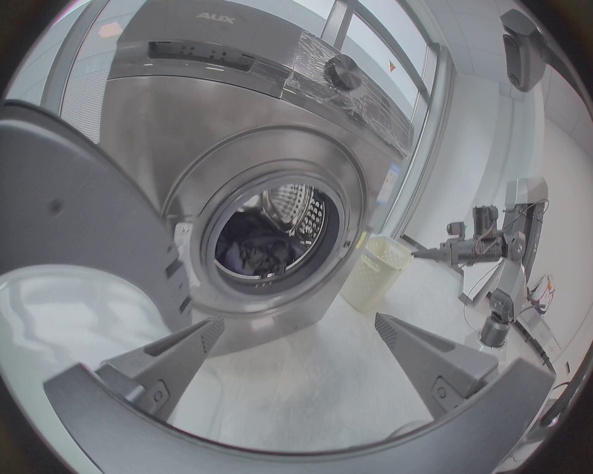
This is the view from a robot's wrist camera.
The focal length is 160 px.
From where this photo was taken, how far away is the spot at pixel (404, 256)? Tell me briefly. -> Maybe 89.9 cm.
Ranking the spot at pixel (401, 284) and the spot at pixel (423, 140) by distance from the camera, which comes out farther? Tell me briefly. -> I'd go with the spot at pixel (423, 140).
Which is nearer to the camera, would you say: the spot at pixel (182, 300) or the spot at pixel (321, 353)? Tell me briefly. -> The spot at pixel (182, 300), it seems.
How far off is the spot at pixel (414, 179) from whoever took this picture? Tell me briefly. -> It's about 159.5 cm away.
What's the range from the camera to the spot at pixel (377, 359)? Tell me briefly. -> Around 57.1 cm.
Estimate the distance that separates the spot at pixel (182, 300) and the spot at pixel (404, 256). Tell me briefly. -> It's about 110.7 cm.
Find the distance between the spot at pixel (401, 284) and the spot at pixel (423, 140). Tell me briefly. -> 168.3 cm or so.
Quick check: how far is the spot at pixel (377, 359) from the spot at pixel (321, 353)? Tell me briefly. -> Around 28.3 cm.
